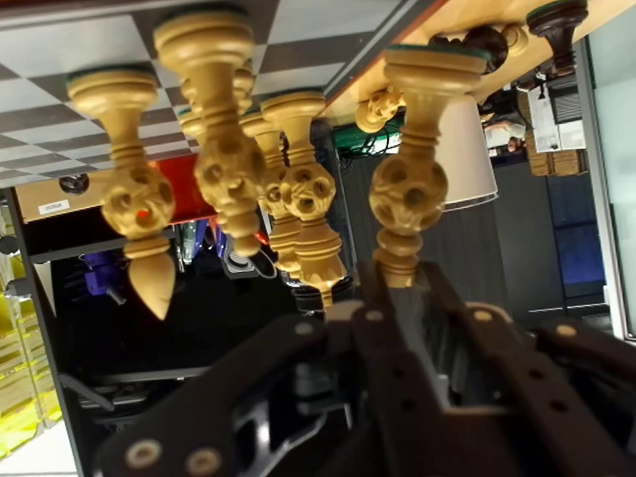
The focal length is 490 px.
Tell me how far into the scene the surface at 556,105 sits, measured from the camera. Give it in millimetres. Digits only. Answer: 4897
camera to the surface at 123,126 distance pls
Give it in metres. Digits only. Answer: 0.170
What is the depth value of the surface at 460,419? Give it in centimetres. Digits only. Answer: 9.2
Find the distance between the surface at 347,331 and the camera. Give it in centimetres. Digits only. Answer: 12.6
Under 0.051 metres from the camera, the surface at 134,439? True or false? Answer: false
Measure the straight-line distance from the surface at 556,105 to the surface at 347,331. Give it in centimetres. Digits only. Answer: 550.0
